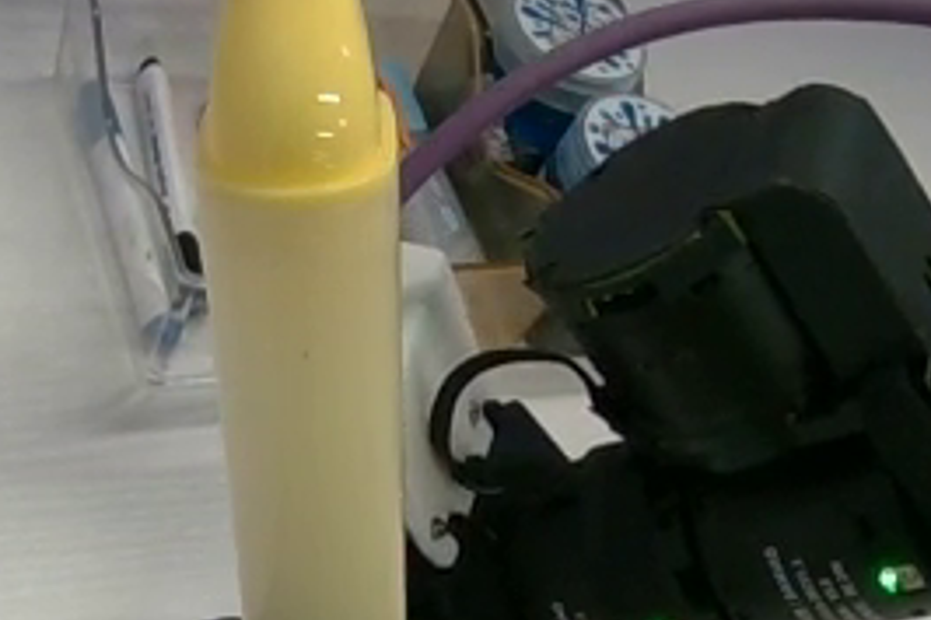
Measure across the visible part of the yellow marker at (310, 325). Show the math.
Physical size: about 1.3 cm
Edge pixels: (216, 327), (398, 324)
Apparent size = sqrt((398 - 216)^2 + (327 - 324)^2) = 182 px
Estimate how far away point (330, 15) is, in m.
0.088
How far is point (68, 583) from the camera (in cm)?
43.3
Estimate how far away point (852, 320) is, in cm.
25.0
